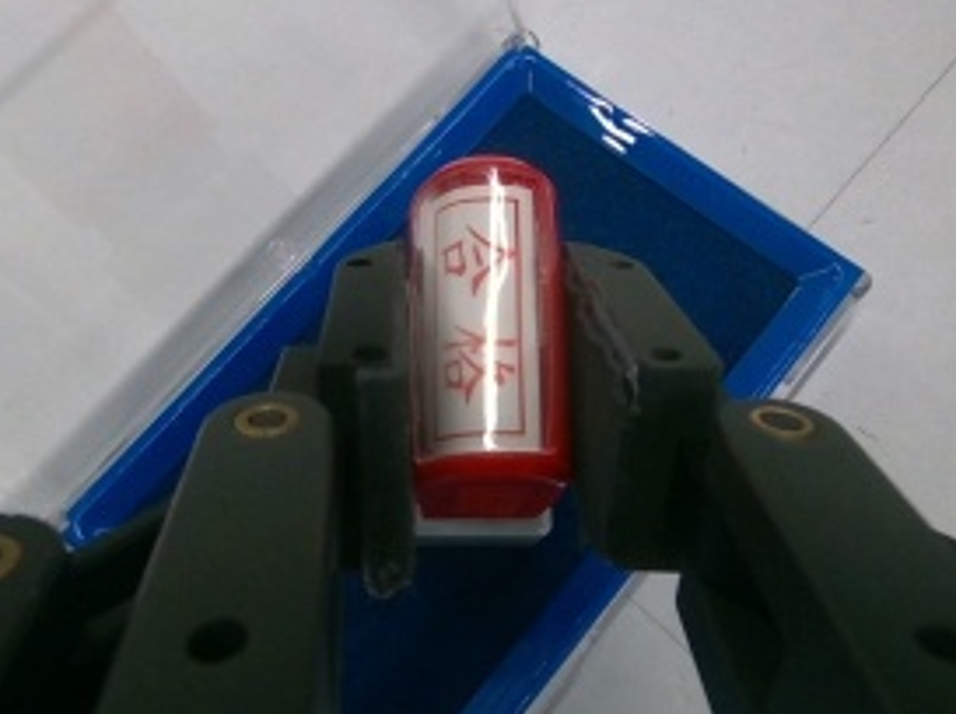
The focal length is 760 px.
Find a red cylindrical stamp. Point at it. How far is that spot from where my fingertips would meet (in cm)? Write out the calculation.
Where the fingertips would meet: pixel (464, 349), depth: about 10.8 cm
Red cylindrical stamp: pixel (485, 232), depth: about 10.4 cm
Ahead = object depth - fingertip depth = 10.4 - 10.8 = -0.4 cm
Right of the fingertips: about 0.3 cm
Down from the fingertips: about -1.6 cm
Straight-line distance = sqrt(ahead^2 + right^2 + down^2) = sqrt((-0.4)^2 + 0.3^2 + (-1.6)^2) = 1.7 cm
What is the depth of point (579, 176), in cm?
15.1
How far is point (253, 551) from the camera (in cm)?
6.1
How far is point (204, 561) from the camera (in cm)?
6.0
